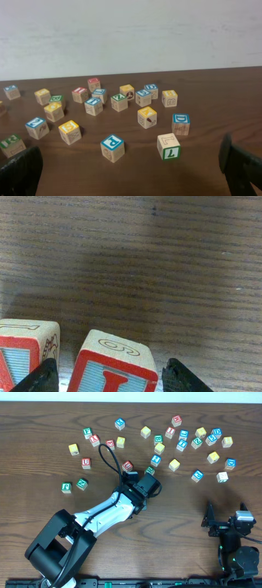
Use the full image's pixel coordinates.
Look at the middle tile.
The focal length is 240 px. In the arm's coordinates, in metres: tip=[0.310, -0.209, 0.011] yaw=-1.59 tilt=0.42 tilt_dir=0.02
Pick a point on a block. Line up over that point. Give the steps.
Block: pixel (2, 371)
Where the gripper would land: (106, 372)
Offset right in the image ≈ -0.038 m
Offset up in the image ≈ 0.002 m
Image right, in the arm's axes = (cos(yaw), sin(yaw)) = (cos(-1.59), sin(-1.59)) = (-0.019, -1.000)
Image up, in the arm's axes = (-sin(yaw), cos(yaw)) = (1.000, -0.019)
Move = offset right · image right + offset up · image up = -0.038 · (-0.019, -1.000) + 0.002 · (1.000, -0.019) = (0.003, 0.038) m
Goal = tip + move = (0.310, -0.209) + (0.003, 0.038) = (0.313, -0.171) m
Length of the move = √(0.003² + 0.038²) = 0.038 m
Lined up before moving (within 0.02 m)? 0.038 ≥ 0.02, so no
